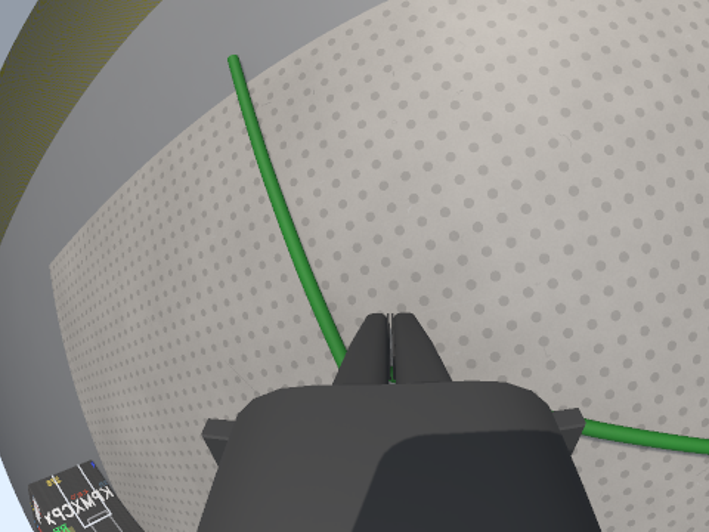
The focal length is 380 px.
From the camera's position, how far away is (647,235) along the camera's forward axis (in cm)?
9.3

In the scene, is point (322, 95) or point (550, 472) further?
point (322, 95)

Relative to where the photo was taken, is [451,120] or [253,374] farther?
[253,374]

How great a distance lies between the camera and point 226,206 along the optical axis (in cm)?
15.9

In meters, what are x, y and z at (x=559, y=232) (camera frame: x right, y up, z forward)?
(0.062, 0.010, 0.106)

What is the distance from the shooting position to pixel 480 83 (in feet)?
0.37

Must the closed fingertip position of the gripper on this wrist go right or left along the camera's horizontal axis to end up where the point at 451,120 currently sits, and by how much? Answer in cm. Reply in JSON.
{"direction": "right", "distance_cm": 2.0}

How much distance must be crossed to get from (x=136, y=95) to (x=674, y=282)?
27.8cm

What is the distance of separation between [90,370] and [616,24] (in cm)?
34.4

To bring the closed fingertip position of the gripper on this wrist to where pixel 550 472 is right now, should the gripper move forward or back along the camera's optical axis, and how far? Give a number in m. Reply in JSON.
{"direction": "back", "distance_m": 0.078}

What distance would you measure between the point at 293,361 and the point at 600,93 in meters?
0.15

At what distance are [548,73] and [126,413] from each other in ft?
0.92

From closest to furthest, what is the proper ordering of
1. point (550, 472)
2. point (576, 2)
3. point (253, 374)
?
point (550, 472), point (576, 2), point (253, 374)

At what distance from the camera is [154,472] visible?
0.20 metres

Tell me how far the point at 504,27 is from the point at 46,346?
0.40 metres

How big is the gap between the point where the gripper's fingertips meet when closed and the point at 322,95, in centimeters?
9.0

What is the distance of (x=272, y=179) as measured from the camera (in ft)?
0.47

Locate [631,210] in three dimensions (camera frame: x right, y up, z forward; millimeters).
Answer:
(84, 17, 95)

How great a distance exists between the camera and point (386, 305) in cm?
13.0

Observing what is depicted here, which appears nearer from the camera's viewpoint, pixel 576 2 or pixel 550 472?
pixel 550 472

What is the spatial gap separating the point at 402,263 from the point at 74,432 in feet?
1.07

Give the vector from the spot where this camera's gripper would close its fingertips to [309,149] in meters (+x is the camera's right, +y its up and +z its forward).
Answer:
(-0.029, 0.063, 0.017)

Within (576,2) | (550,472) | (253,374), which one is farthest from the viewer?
(253,374)

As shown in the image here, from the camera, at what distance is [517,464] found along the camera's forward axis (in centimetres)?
4.6

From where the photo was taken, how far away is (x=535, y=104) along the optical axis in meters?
0.11

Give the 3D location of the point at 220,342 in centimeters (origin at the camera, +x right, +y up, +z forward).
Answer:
(-6.0, -3.4, 16.3)

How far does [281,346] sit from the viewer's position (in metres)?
0.15
